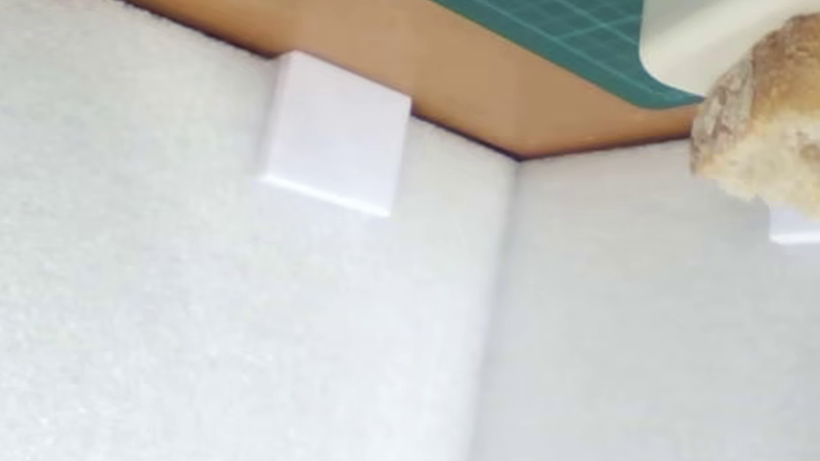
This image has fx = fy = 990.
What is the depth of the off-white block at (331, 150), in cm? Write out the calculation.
Actual size ≈ 7.0 cm
Opposite edges: (323, 200), (346, 71)
Apparent size = √((346 - 323)² + (200 - 71)²) = 131 px
Distance from the camera = focal length · actual size / apparent size = 990 · 7.0 / 131 = 52.9 cm
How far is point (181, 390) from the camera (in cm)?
46.7
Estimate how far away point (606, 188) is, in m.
0.585
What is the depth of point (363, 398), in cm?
53.6
